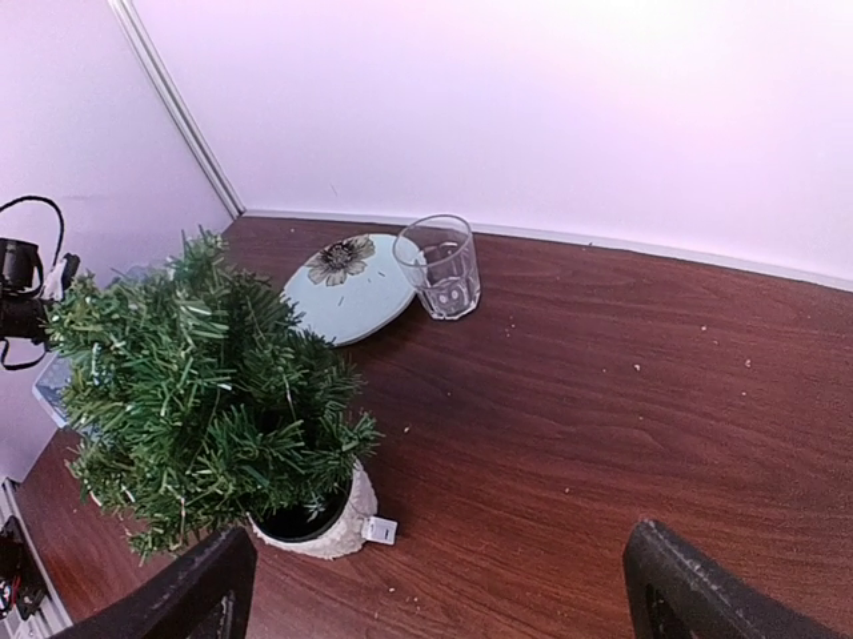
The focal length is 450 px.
[request] Estimate how much forward motion is left before the fingertips draw level with the pot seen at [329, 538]. No need to be exact.
[reply] around 14 centimetres
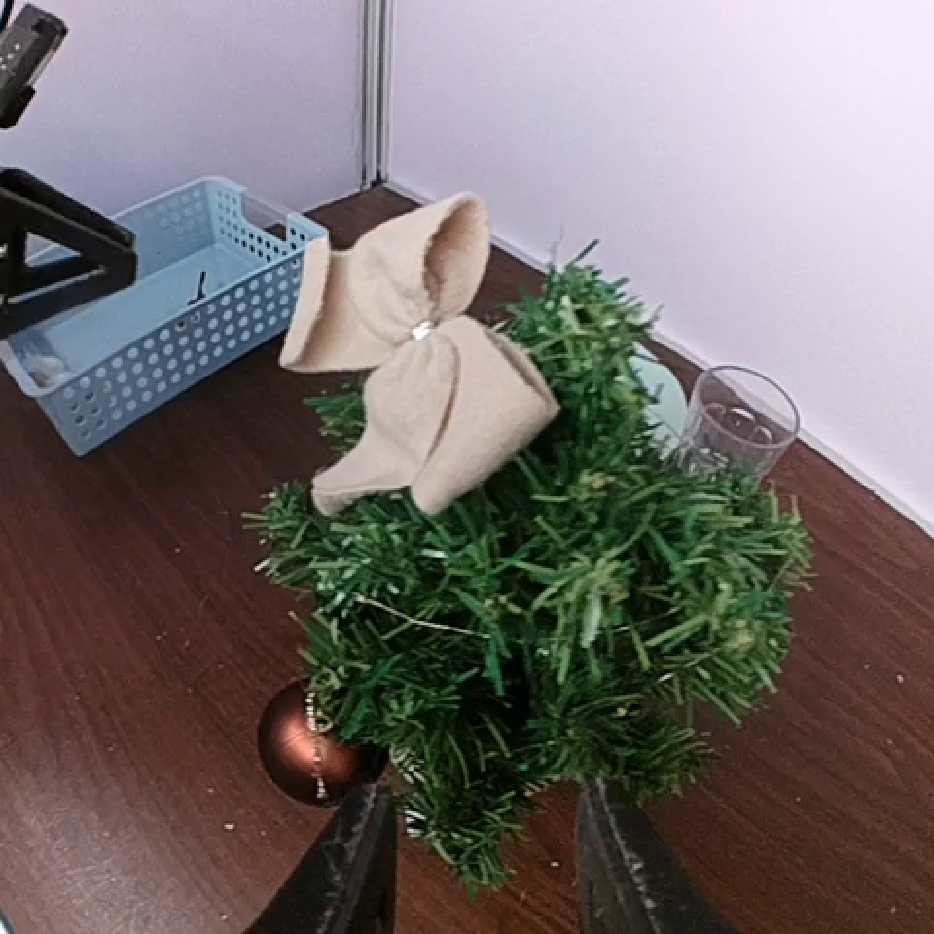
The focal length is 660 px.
[request] Estimate how much forward motion is left before the fingertips draw level with the beige felt bow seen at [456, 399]. No need to be exact.
[reply] around 10 centimetres
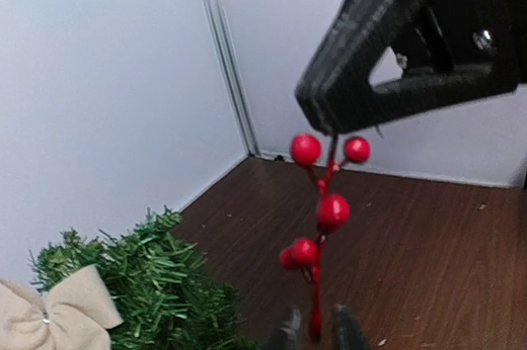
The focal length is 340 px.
[request] Estimate how much forward motion is left before the fingertips draw level with the beige felt bow. No need to be exact.
[reply] around 3 centimetres
